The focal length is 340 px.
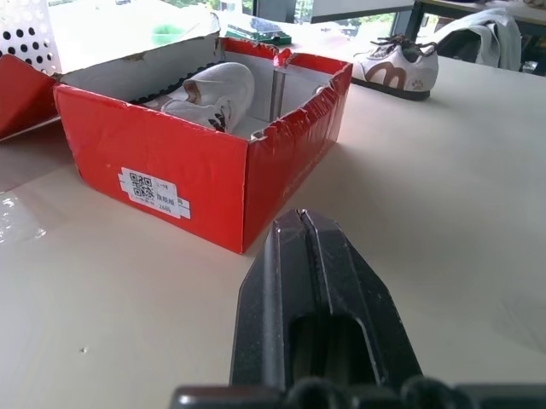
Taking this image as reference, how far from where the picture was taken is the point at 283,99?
31.6cm

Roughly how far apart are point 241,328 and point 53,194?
220 mm

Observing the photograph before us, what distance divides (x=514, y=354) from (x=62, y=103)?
281 millimetres

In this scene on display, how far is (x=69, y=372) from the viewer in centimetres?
13.6

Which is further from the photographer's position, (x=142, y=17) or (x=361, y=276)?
(x=142, y=17)

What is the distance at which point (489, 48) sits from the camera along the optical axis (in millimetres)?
708

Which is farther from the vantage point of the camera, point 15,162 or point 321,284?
point 15,162

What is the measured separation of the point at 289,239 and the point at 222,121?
7.22 inches

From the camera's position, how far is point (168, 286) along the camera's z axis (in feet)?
0.578

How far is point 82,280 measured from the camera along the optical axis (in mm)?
173

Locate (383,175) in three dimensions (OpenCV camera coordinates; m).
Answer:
(0.094, -0.025, 0.285)

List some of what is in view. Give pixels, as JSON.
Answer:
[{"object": "table", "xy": [452, 221]}]

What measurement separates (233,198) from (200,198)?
0.022m

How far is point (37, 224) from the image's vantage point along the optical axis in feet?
0.669

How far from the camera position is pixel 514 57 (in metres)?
0.729

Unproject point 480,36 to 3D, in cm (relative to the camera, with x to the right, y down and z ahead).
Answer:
(45.6, -37.4, 72.7)

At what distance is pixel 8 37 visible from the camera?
0.315m

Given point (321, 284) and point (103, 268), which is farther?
point (103, 268)
